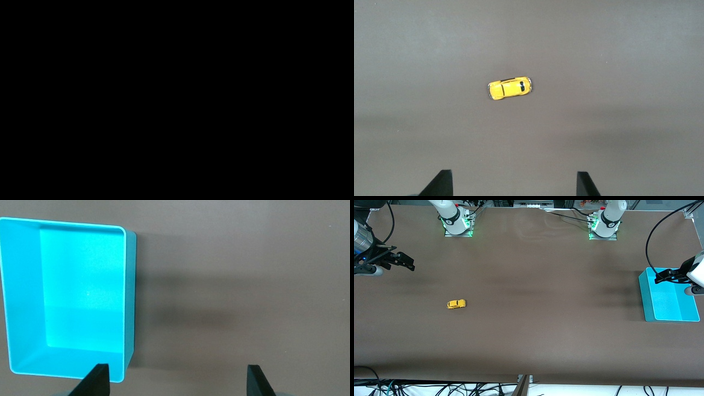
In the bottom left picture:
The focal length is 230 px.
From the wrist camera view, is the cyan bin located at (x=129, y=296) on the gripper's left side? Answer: Yes
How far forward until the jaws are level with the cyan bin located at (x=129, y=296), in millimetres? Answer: 325 mm
